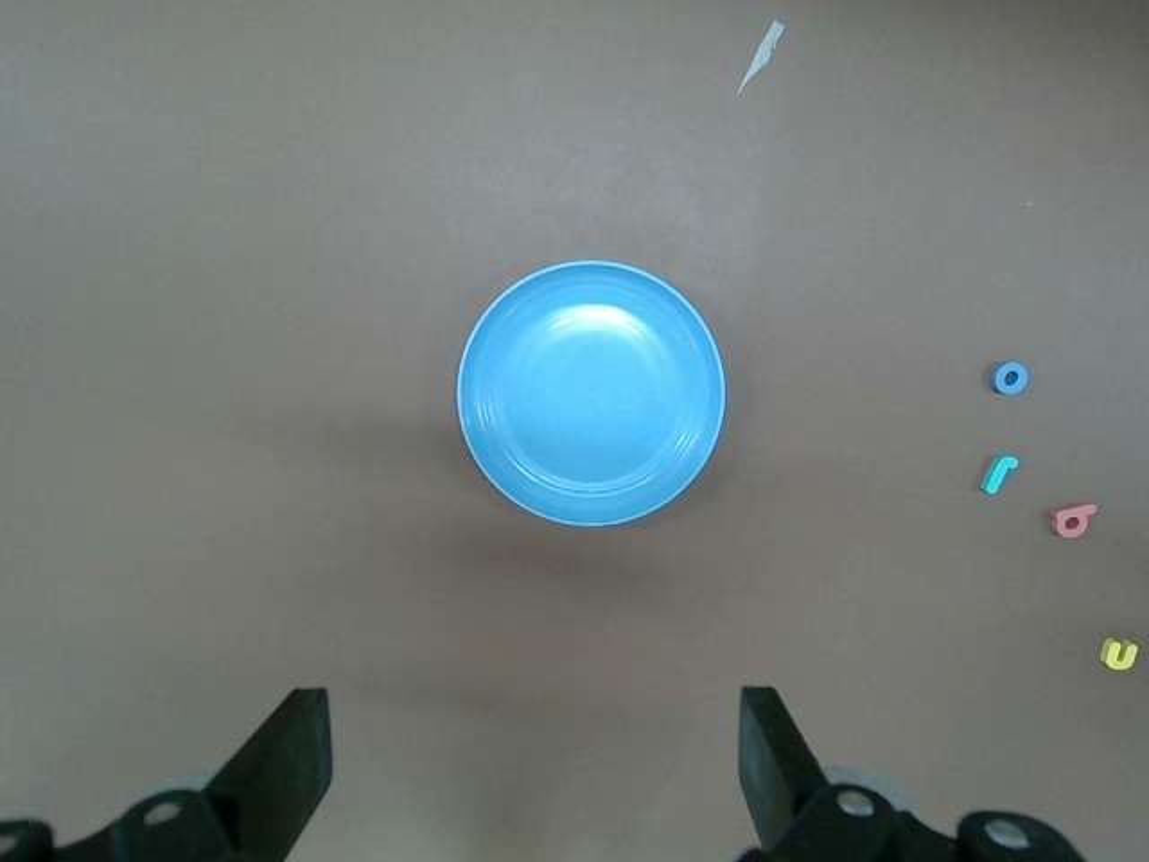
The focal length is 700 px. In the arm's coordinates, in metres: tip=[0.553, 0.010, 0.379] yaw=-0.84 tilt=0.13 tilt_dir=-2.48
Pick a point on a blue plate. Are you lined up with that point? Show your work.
Blue plate: at (593, 385)
Where the gripper would land: (571, 413)
Offset right in the image ≈ 0.017 m
Offset up in the image ≈ 0.021 m
Image right, in the arm's axes = (cos(yaw), sin(yaw)) = (cos(-0.84), sin(-0.84)) = (0.667, -0.745)
Image up, in the arm's axes = (-sin(yaw), cos(yaw)) = (0.745, 0.667)
Move = offset right × image right + offset up × image up = 0.017 × (0.667, -0.745) + 0.021 × (0.745, 0.667) = (0.027, 0.001) m
Target = tip + move = (0.553, 0.010) + (0.027, 0.001) = (0.580, 0.011) m
Distance to move = √(0.027² + 0.001²) = 0.027 m
Lined up (within 0.02 m)? 0.027 ≥ 0.02, so no
